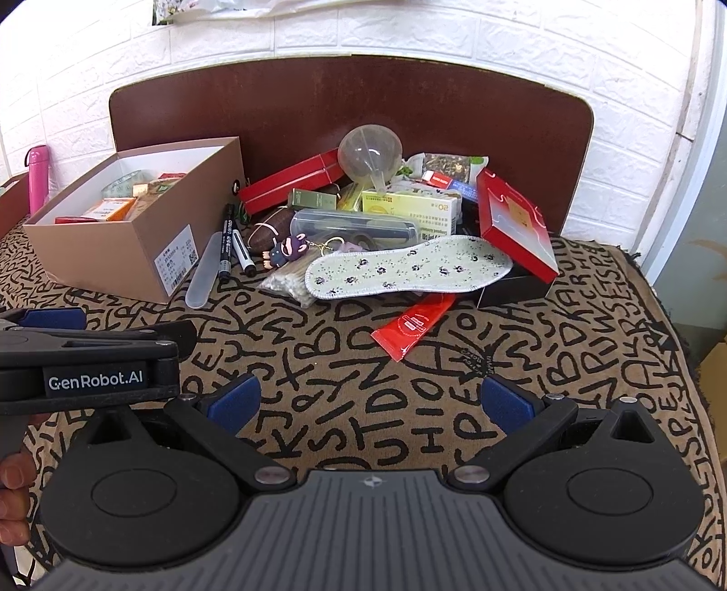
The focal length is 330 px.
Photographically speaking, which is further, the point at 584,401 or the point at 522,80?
the point at 522,80

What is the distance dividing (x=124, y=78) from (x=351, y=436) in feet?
2.381

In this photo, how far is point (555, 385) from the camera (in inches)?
11.98

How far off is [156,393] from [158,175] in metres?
0.601

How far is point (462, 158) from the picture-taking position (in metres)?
0.445

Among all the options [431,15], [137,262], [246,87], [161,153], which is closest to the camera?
[137,262]

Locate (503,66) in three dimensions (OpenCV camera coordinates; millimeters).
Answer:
(190, -334, 391)

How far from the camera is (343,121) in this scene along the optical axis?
17.95 inches

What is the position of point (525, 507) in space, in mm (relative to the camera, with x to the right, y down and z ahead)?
(26, 36, 45)

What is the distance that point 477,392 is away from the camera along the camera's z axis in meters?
0.300

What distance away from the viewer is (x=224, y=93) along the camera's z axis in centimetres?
43.7

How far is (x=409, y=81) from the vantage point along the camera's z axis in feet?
1.331

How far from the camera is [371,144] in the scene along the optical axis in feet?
1.323

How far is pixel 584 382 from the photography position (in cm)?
30.4

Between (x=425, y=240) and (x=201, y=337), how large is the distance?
275 millimetres

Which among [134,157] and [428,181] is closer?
[428,181]

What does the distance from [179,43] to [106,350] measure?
60.0 centimetres

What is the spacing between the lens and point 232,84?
428 millimetres

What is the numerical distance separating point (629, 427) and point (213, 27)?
25.57 inches

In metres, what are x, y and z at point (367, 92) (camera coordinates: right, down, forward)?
(-0.008, -0.286, 0.424)

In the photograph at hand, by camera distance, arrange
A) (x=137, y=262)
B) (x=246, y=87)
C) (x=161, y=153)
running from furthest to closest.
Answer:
(x=161, y=153) > (x=246, y=87) > (x=137, y=262)

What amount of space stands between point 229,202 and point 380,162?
24.3 centimetres
